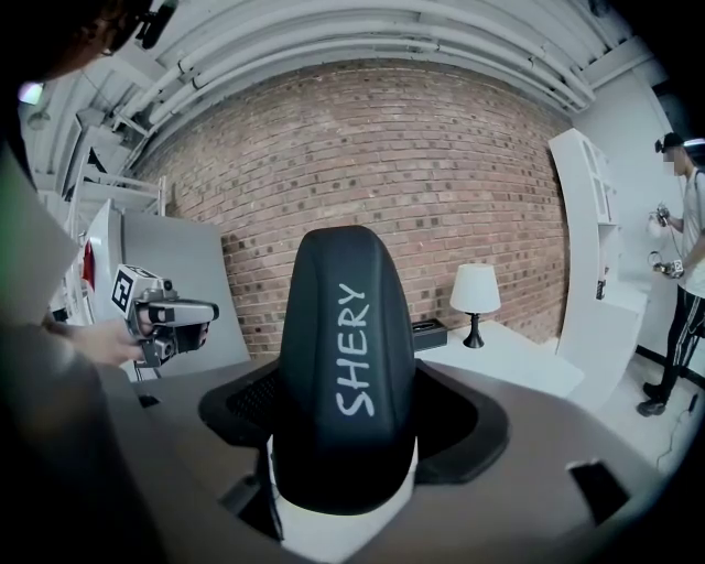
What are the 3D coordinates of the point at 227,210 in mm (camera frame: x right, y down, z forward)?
(-709, -386, 764)

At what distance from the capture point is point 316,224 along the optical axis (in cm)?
77.0

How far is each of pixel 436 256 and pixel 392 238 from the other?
9.56 inches

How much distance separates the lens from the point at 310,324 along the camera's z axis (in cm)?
8.6

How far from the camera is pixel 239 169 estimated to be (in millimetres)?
727

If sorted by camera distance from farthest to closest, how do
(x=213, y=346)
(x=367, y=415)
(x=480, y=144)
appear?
1. (x=480, y=144)
2. (x=213, y=346)
3. (x=367, y=415)

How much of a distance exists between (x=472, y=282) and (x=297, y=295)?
697 millimetres

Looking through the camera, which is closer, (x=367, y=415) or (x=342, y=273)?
(x=367, y=415)

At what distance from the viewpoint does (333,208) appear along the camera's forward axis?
2.484ft

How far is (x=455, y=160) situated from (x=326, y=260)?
1.033 meters

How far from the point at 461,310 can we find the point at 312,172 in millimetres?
927

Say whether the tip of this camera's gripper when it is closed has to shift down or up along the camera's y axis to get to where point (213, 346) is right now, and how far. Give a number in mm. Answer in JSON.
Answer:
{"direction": "down", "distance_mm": 244}

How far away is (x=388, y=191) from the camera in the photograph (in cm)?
73.8

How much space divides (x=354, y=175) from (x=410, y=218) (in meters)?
0.344

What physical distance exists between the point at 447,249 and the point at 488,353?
1.715ft

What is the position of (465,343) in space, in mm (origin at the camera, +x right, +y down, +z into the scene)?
(528, 302, 672)

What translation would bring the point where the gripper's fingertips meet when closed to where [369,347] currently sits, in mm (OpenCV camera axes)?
(15, -19, -27)

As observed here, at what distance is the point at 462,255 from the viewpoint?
0.773m

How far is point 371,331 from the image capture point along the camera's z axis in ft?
0.274

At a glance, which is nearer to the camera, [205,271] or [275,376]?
[275,376]

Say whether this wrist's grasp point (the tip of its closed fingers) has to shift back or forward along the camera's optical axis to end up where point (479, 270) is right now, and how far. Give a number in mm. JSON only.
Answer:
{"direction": "forward", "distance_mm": 456}

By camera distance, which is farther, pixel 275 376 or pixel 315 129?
pixel 315 129

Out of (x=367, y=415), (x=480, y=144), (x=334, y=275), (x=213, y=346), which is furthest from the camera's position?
(x=480, y=144)

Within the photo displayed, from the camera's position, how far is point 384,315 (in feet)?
0.296

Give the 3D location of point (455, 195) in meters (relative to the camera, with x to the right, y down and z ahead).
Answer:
(0.526, -0.435, 0.728)

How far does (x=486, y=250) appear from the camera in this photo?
765 mm

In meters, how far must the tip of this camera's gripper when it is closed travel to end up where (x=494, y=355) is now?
0.783
